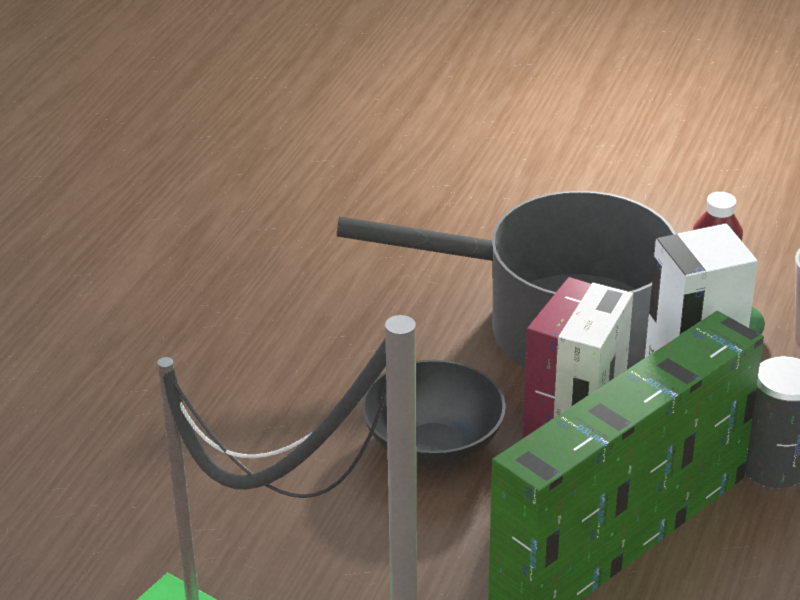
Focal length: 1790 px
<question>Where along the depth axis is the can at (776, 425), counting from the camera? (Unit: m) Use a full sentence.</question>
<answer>Looking through the camera, the can at (776, 425) is about 1.72 meters away.</answer>
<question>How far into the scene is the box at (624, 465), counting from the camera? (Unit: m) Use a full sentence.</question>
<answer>From the viewpoint of this photo, the box at (624, 465) is 1.60 meters away.</answer>
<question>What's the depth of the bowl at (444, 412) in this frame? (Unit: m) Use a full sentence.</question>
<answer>The range from the camera to the bowl at (444, 412) is 1.86 meters.</answer>
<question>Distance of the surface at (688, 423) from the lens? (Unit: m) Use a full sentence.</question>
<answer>The surface at (688, 423) sits 1.65 meters from the camera.</answer>
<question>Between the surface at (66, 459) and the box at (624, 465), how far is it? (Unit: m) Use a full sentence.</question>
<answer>The surface at (66, 459) lies at a distance from the box at (624, 465) of about 0.58 meters.</answer>
